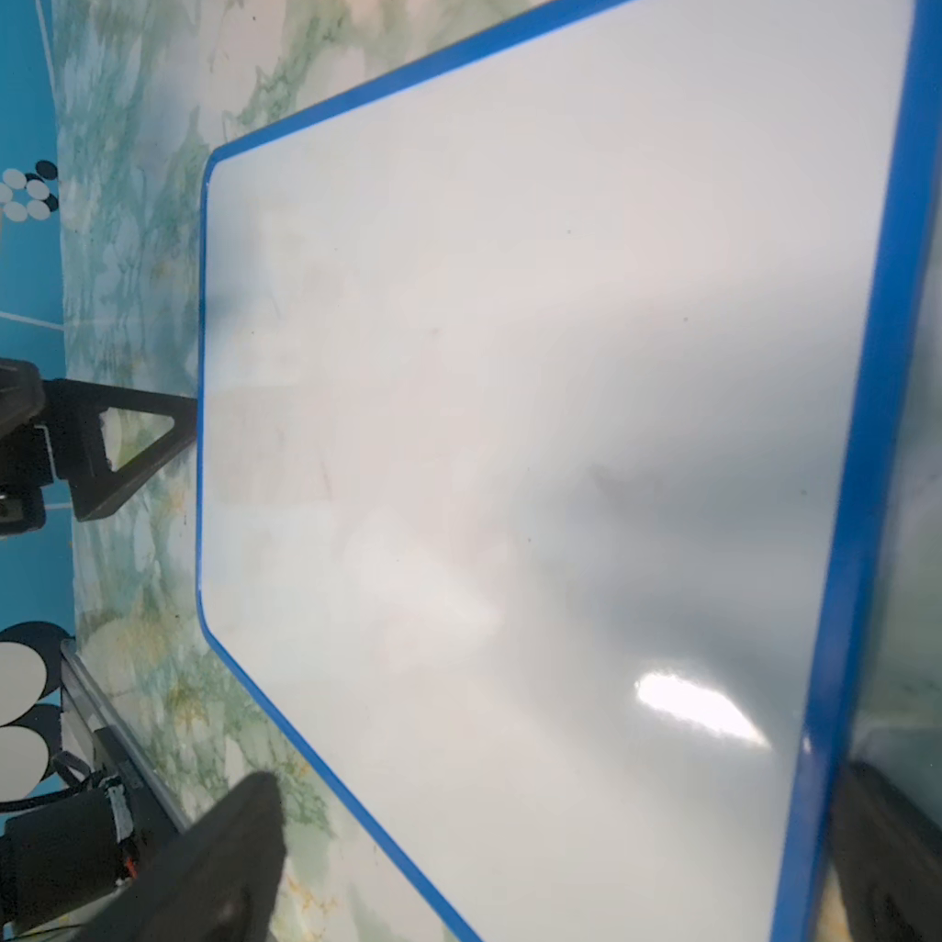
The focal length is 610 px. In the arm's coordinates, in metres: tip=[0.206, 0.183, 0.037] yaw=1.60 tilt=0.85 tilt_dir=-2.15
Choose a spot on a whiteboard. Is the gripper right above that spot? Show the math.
Whiteboard: at (565, 266)
Going straight down, the gripper lands at: (653, 736)
Offset right in the picture ≈ -0.021 m
Offset up in the picture ≈ 0.088 m
Picture right, in the arm's axes = (cos(yaw), sin(yaw)) = (cos(1.60), sin(1.60)) = (-0.029, 1.000)
Picture up, in the arm's axes = (-sin(yaw), cos(yaw)) = (-1.000, -0.029)
Move = offset right × picture right + offset up × picture up = -0.021 × (-0.029, 1.000) + 0.088 × (-1.000, -0.029) = (-0.087, -0.024) m
New position = tip + move = (0.206, 0.183) + (-0.087, -0.024) = (0.119, 0.159) m
Length of the move = √((-0.087)² + (-0.024)²) = 0.090 m
Lined up (within 0.02 m)? 0.090 ≥ 0.02, so no
